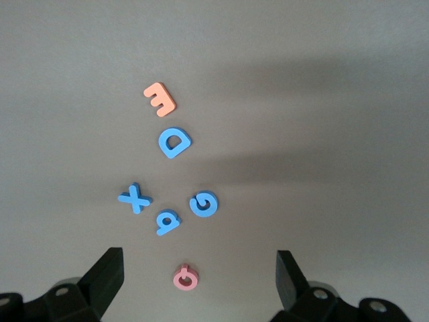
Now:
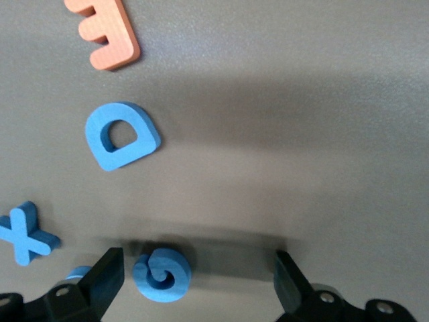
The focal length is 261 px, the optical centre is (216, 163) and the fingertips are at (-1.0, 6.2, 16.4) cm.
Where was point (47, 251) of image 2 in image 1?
[148, 203]
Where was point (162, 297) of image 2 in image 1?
[206, 213]
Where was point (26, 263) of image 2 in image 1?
[138, 212]
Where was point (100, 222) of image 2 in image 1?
[170, 184]
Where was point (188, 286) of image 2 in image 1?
[217, 205]
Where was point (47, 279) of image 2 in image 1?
[148, 219]
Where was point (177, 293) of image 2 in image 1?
[213, 210]
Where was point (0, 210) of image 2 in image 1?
[122, 189]
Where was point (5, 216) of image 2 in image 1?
[126, 191]
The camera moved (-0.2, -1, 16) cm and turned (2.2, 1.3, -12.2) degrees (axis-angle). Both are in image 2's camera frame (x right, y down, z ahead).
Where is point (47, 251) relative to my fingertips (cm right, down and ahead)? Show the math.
Same point in image 1: (148, 203)
Lens distortion: small
Corrected for the turn = (148, 203) rotated by (-2.2, -1.3, 12.2) degrees = (133, 197)
Parallax in x = 133 − 47 = 86 px
Pixels from centre = 133 − 216 = -83 px
Depth = (focal length × move right − pixels from centre × move ahead) / parallax = (261 × (-0.2) − (-83) × 16) / 86 = (-52.2 − (-1328)) / 86 = 1275.8 / 86 = 14.8 cm
Right of the camera ≈ -9.7 cm
Down from the camera ≈ 5.1 cm
From the fingertips = (right, down, depth) − fingertips = (-9.7, 5.1, 14.8) − (-1.0, 6.2, 16.4) = (-8.7, -1.1, -1.6) cm
Would closing now pinch that exact spot? no
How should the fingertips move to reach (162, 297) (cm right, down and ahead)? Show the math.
Same point in image 1: (206, 213)
Lens distortion: small
Corrected for the turn = (206, 213) rotated by (-2.2, -1.3, 12.2) degrees = (188, 220)
Parallax in y = 220 − 297 = -77 px
Pixels from centre = 220 − 163 = 57 px
Depth = (focal length × move down − pixels from centre × move ahead) / parallax = (261 × (-1) − 57 × 16) / (-77) = (-261 − 912) / (-77) = -1173 / (-77) = 15.2 cm
Right of the camera = (x − centre x) × depth / focal length = (162 − 216) × 15.2 / 261 = -3.1 cm
Down from the camera = (y − centre y) × depth / focal length = (297 − 163) × 15.2 / 261 = 7.8 cm
From the fingertips = (right, down, depth) − fingertips = (-3.1, 7.8, 15.2) − (-1.0, 6.2, 16.4) = (-2.1, 1.6, -1.2) cm
Would closing now pinch that exact spot? maybe
